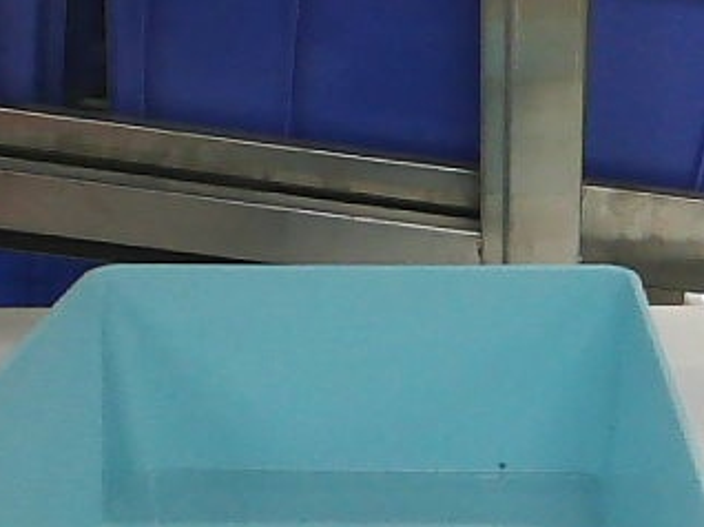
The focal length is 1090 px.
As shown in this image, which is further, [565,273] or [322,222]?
[322,222]

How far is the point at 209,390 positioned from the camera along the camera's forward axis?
499 millimetres

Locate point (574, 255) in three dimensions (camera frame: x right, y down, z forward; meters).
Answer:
(0.135, -0.005, 0.658)

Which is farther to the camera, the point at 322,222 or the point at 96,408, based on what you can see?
the point at 322,222

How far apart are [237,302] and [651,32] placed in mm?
339

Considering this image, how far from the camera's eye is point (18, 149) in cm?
73.4

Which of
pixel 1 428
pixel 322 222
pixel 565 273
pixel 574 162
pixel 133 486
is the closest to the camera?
pixel 1 428

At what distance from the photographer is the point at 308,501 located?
0.483 metres

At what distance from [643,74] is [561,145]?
0.085 meters

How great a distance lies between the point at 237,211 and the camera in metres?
0.698

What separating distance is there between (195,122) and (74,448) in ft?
1.091

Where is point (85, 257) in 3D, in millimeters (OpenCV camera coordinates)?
(-177, -3, 750)

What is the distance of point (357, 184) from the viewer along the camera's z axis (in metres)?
0.705

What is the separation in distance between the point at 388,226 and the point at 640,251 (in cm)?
16.5

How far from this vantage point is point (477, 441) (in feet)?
1.606

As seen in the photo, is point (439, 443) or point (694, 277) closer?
point (439, 443)

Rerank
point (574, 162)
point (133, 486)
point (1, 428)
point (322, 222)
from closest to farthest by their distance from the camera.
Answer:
point (1, 428) → point (133, 486) → point (574, 162) → point (322, 222)

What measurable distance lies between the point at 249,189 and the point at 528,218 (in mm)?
184

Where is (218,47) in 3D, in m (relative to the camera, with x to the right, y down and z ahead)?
(-0.086, -0.139, 0.726)

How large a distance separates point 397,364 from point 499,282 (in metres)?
0.059

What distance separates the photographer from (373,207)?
70.5cm

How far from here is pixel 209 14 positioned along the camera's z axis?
721 millimetres

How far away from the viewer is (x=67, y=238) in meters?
0.722
